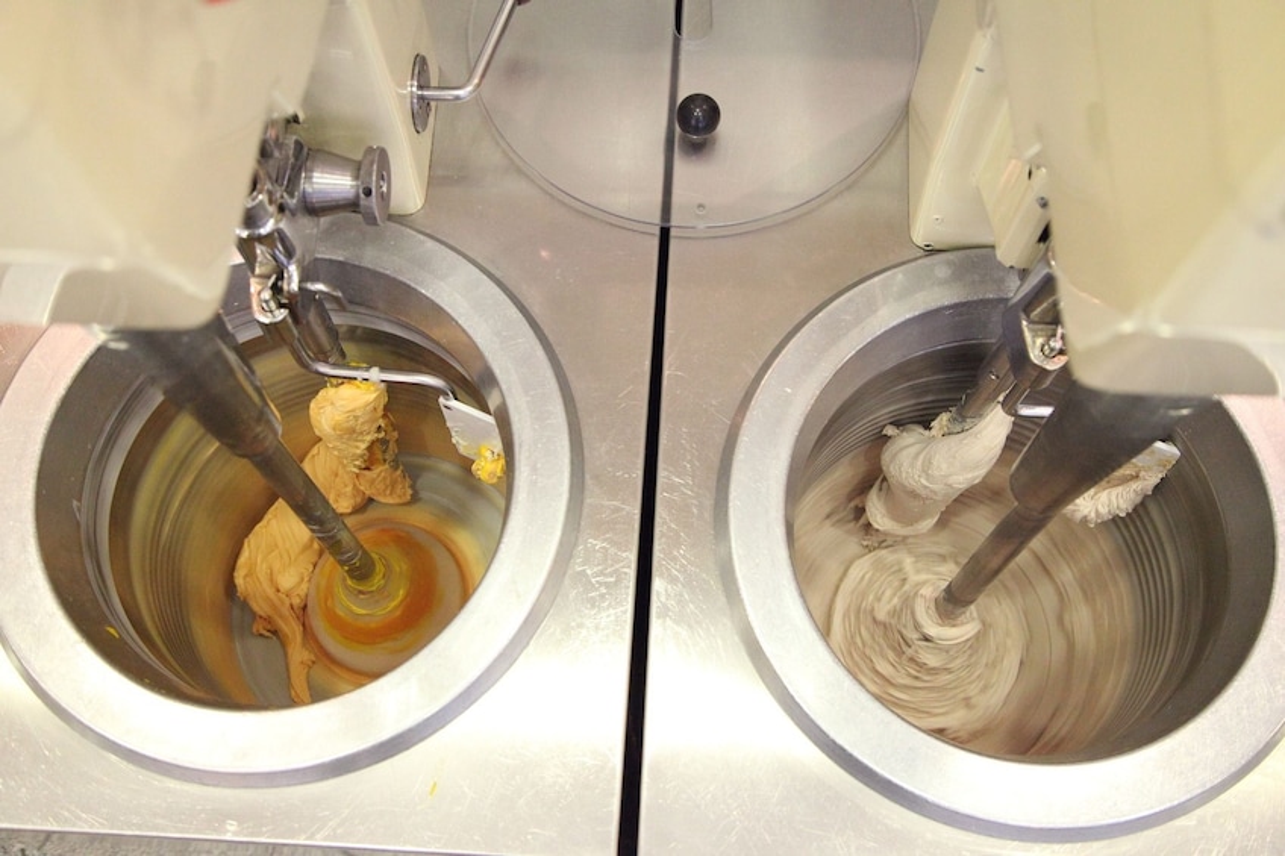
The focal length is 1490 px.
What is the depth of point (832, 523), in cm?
114.0
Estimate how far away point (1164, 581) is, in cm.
99.5
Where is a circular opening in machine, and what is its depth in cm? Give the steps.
Location: (1059, 593)
Endpoints: (800, 488), (1246, 652)
Span in the image = √((1246 − 800)² + (652 − 488)²) = 475 px
Real span ≈ 33.0 cm
Distance = focal length × real span ÷ span in the image = 1490 × 33.0 ÷ 475 = 103.5 cm
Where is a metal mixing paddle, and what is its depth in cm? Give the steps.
Location: (1061, 476)
Endpoints: (937, 609), (1140, 397)
Span in the image = √((1140 − 937)² + (609 − 397)²) = 294 px
Real span ≈ 15.0 cm
Distance = focal length × real span ÷ span in the image = 1490 × 15.0 ÷ 294 = 76.0 cm
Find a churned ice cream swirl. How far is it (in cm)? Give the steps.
Location: (926, 643)
Endpoints: (849, 568), (999, 711)
Span in the image = √((999 − 849)² + (711 − 568)²) = 207 px
Real span ≈ 14.7 cm
Distance = focal length × real span ÷ span in the image = 1490 × 14.7 ÷ 207 = 105.8 cm
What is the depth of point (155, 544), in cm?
103.5
